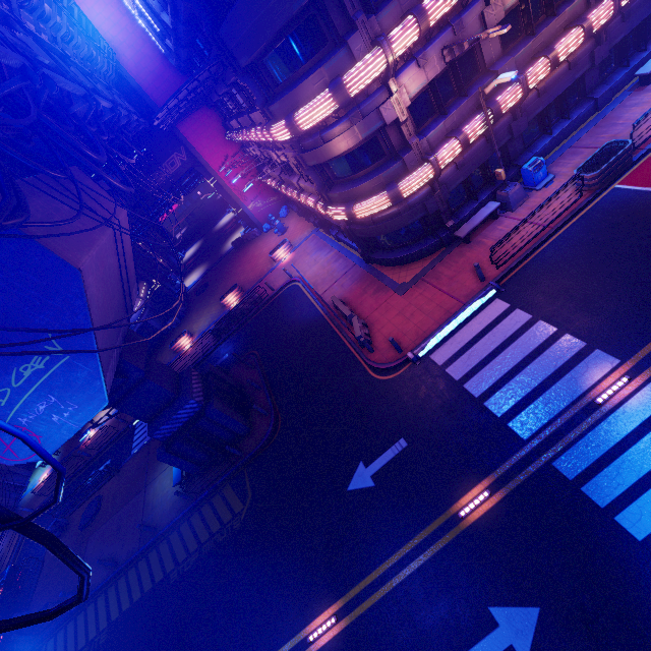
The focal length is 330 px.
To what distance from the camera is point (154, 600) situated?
14781 millimetres

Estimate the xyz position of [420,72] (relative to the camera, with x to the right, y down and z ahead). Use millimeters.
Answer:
(3833, -10186, 13117)

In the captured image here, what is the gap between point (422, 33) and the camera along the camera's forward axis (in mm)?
11742

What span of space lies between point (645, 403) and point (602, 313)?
333 centimetres

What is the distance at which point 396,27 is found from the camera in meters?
11.6

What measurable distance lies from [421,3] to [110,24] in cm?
2749

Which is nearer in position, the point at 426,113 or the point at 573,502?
the point at 573,502

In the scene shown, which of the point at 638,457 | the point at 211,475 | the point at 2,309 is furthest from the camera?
the point at 211,475

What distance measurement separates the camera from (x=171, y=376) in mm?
16797

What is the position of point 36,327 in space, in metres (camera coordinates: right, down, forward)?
(-8.56, 0.05, 9.62)

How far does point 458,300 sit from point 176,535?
18019 mm

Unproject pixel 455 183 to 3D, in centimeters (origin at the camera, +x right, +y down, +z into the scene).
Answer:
(639, -700, 1605)

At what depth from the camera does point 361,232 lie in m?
18.2

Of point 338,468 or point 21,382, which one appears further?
point 338,468

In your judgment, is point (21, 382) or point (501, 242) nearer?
point (21, 382)

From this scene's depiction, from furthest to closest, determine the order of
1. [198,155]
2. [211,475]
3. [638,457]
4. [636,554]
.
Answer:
[198,155], [211,475], [638,457], [636,554]

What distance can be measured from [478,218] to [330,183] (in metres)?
7.78

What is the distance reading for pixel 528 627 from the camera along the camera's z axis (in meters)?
7.83

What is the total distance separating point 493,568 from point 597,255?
37.9ft

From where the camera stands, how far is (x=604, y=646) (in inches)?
277

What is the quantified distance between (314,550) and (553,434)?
905cm

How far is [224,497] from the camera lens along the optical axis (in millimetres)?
16094

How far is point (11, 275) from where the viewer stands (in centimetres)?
884
